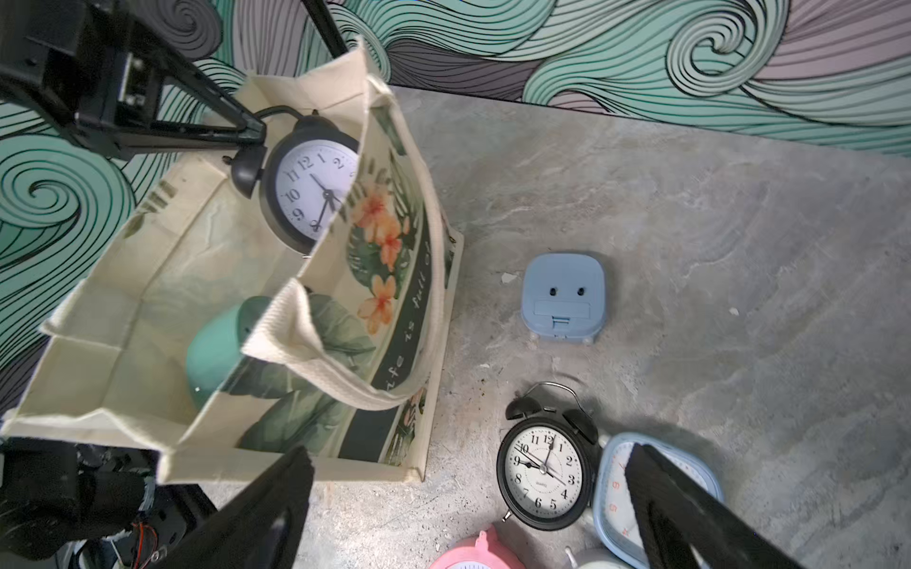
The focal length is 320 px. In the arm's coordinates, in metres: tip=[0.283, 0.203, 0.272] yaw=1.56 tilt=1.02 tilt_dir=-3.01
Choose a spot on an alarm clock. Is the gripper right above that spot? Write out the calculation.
Alarm clock: pixel (545, 472)
Spot straight below the gripper: (521, 481)
Error right in the image ≈ 0.023 m
Error up in the image ≈ 0.006 m
Image right, in the arm's axes = (cos(yaw), sin(yaw)) = (cos(1.56), sin(1.56)) = (0.011, 1.000)
Image up, in the arm's axes = (-sin(yaw), cos(yaw)) = (-1.000, 0.011)
Move = error right * image right + error up * image up = 0.023 * (0.011, 1.000) + 0.006 * (-1.000, 0.011) = (-0.006, 0.023) m
Target = tip + move = (0.283, 0.203) + (-0.006, 0.023) = (0.277, 0.226) m
Length of the move = sqrt((-0.006)^2 + 0.023^2) = 0.024 m
Lined up (within 0.02 m)? 0.024 >= 0.02, so no
